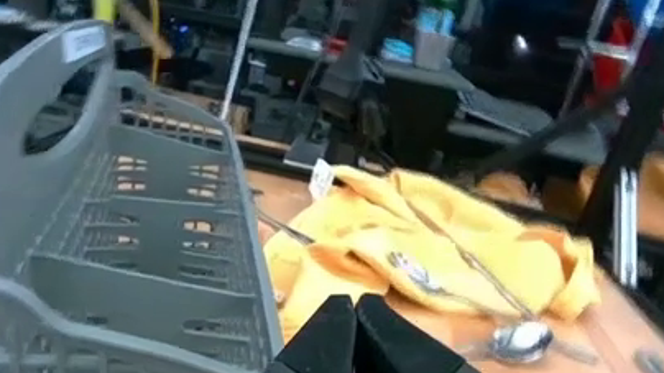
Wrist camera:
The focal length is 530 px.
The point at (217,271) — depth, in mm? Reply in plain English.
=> From the lens, the point at (217,271) is about 313 mm away.
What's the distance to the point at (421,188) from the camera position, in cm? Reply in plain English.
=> The point at (421,188) appears at a camera distance of 69.4 cm.
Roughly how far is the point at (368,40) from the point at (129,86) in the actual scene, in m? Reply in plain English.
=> The Euclidean distance from the point at (368,40) to the point at (129,86) measures 0.404 m.
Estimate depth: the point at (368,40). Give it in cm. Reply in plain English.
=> The point at (368,40) sits 72.0 cm from the camera.
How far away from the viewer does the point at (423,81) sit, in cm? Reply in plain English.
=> The point at (423,81) is at a depth of 114.9 cm.
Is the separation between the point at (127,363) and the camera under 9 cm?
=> No.
